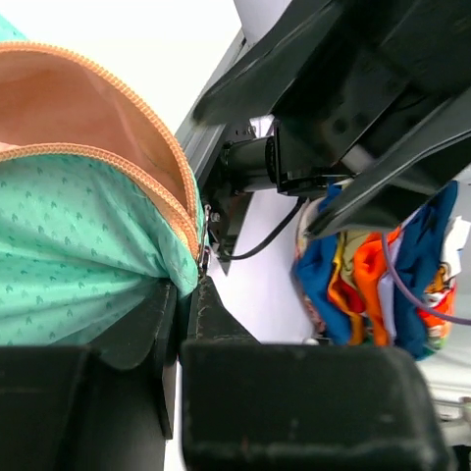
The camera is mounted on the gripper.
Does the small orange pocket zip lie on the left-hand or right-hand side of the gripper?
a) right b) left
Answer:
b
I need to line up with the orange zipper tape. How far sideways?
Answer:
Left: 0.1 cm
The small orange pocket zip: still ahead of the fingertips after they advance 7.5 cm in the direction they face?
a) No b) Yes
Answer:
a
